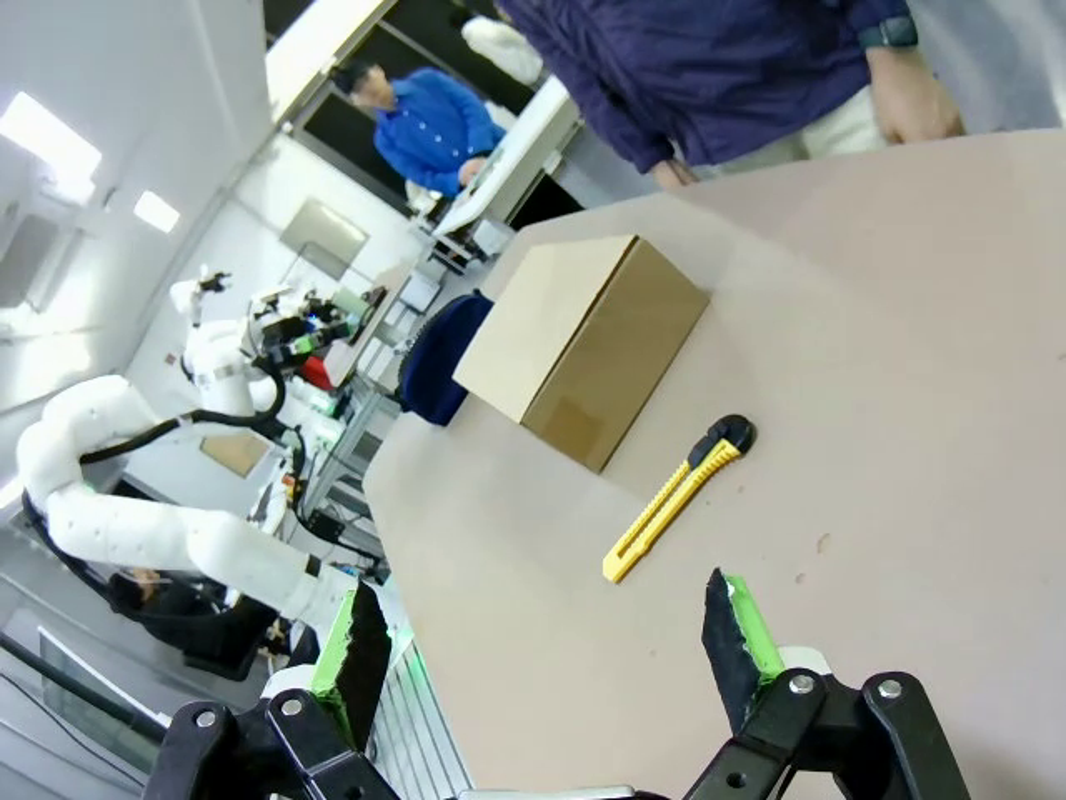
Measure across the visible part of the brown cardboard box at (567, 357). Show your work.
Actual span ≈ 18.2 cm
Edge pixels: (524, 425), (642, 240)
Apparent span = √((642 − 524)² + (425 − 240)²) = 219 px
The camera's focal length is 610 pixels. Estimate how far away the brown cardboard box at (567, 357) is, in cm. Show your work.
Distance from the camera = focal length × actual span / apparent span = 610 × 18.2 / 219 = 50.7 cm
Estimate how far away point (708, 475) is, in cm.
39.2
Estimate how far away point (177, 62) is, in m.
2.531
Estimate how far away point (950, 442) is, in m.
0.256
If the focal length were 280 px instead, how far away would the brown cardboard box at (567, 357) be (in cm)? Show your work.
Distance from the camera = focal length × actual span / apparent span = 280 × 18.2 / 219 = 23.3 cm
